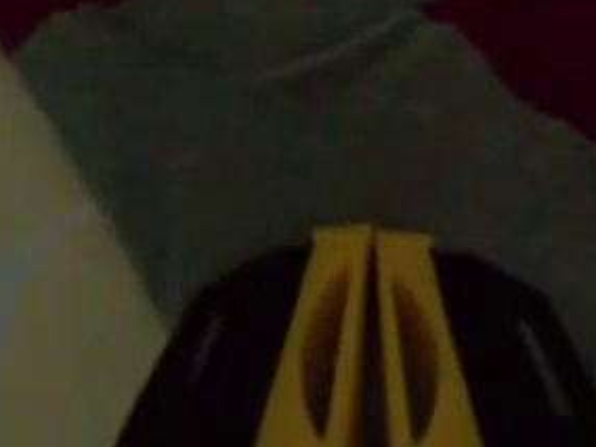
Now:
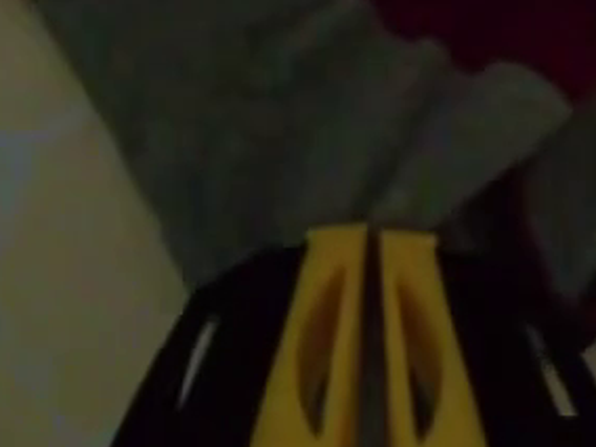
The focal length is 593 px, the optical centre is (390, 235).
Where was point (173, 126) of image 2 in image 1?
[189, 230]
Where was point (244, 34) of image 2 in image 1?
[278, 98]
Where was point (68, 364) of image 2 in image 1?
out of view
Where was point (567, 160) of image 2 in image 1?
out of view
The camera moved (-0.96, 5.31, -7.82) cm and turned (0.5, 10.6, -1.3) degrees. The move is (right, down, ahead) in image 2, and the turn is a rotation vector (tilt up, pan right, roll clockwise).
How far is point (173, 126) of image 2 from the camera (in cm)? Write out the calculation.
In image 1: (189, 230)
Lens distortion: too large to triangulate
Depth ≈ 28.8 cm
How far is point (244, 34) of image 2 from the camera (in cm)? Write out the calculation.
In image 1: (278, 98)
Lens distortion: too large to triangulate
Depth ≈ 31.1 cm
